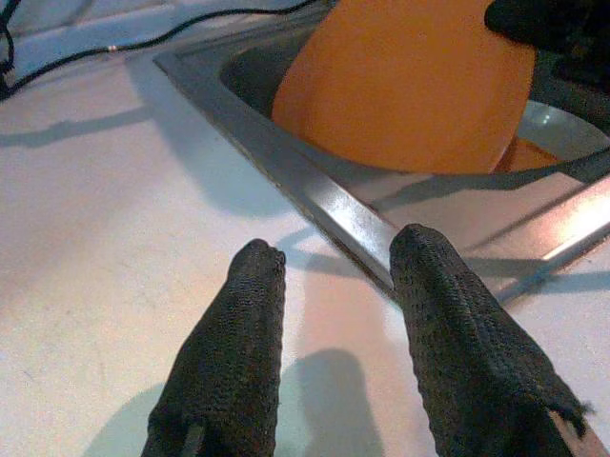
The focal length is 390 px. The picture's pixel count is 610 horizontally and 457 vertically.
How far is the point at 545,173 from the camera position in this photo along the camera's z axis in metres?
0.172

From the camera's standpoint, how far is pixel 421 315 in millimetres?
77

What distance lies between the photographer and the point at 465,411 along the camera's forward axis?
61mm

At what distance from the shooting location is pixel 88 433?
0.111m

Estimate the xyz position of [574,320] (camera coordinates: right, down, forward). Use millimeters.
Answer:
(85, 28, 122)

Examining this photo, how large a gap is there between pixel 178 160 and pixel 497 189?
0.562 feet

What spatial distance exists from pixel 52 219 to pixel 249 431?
18.4 centimetres

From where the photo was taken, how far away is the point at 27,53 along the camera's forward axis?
38.2 cm

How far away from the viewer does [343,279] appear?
0.471 feet

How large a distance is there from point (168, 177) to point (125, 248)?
0.057 m

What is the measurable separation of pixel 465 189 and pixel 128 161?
192mm

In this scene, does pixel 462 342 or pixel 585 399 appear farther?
pixel 585 399

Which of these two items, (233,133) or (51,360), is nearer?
(51,360)

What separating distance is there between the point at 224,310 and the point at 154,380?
68mm

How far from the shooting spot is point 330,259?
0.153m

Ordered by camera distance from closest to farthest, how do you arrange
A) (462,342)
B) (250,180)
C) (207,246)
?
(462,342) → (207,246) → (250,180)

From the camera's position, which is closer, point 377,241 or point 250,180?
point 377,241

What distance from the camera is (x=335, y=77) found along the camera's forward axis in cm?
28.9

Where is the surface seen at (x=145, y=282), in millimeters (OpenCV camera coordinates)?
(-65, 20, 154)

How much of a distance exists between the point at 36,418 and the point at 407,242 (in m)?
0.121

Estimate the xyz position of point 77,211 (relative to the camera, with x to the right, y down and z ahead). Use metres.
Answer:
(-0.118, -0.011, 0.197)

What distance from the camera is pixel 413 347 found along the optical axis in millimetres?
83

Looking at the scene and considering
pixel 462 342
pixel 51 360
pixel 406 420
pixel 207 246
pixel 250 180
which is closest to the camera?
pixel 462 342
